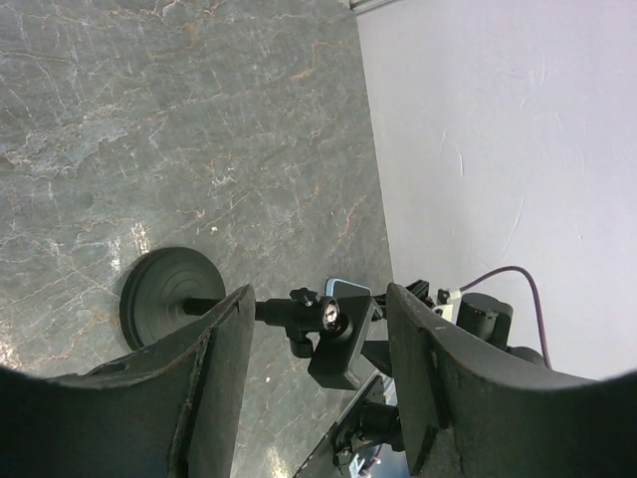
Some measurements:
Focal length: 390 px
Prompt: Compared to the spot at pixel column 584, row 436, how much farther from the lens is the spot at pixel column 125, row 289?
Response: 11.4 inches

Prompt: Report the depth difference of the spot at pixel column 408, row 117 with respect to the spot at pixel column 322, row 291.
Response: 8.5 inches

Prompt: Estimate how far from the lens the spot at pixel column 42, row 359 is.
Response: 10.9 inches

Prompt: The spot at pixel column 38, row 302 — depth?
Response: 10.9 inches

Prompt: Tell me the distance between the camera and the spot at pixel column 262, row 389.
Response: 18.8 inches

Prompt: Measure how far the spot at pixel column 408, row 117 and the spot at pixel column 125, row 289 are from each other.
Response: 26.9 inches

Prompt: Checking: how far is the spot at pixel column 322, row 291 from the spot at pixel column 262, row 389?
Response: 7.4 inches

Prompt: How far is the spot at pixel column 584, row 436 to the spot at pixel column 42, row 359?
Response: 13.2 inches

